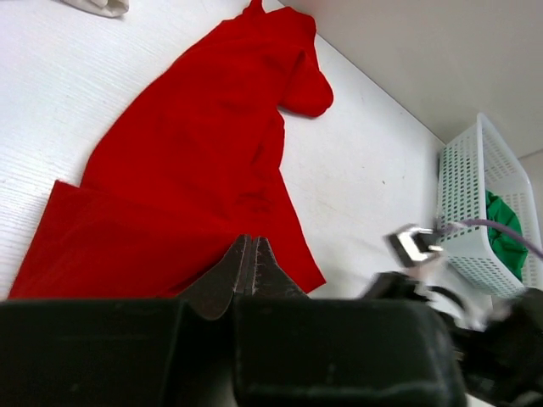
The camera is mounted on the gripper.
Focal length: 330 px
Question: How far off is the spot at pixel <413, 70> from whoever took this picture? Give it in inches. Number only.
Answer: 24.4

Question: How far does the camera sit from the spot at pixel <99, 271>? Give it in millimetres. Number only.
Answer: 252

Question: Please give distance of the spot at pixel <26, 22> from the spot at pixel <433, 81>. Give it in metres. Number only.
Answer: 0.642

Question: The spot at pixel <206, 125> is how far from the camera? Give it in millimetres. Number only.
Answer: 364

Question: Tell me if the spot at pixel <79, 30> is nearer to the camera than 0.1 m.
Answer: No

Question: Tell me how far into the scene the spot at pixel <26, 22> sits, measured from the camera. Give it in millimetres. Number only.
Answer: 290

